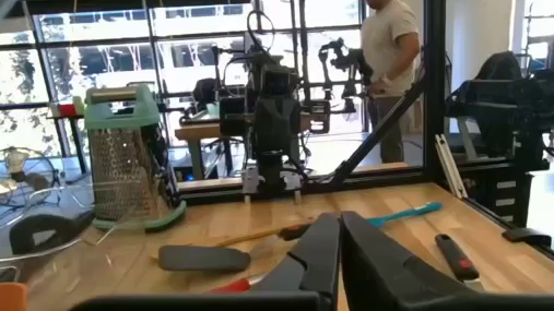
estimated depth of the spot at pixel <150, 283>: 48.3 cm.
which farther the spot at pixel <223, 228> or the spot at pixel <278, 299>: The spot at pixel <223, 228>.
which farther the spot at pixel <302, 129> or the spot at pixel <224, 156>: The spot at pixel <224, 156>.
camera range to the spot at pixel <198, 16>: 395.8 cm.
